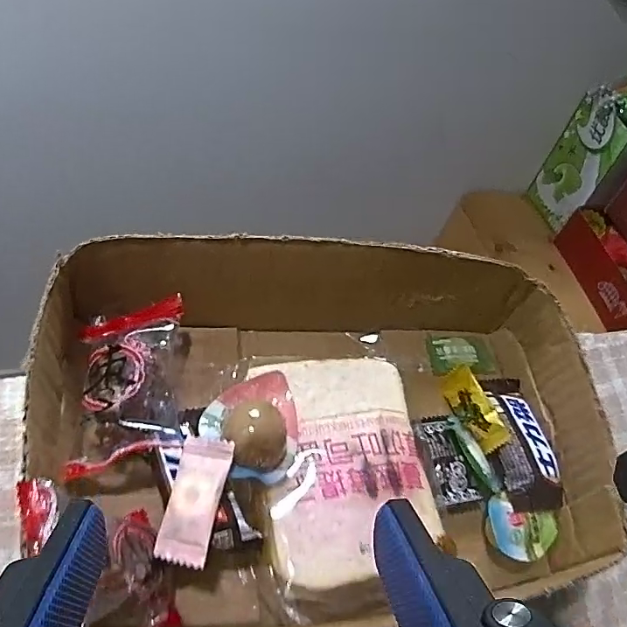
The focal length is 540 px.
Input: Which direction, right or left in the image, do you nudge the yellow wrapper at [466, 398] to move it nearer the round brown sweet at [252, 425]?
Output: left
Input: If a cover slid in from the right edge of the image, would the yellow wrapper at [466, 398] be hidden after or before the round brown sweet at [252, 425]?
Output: before
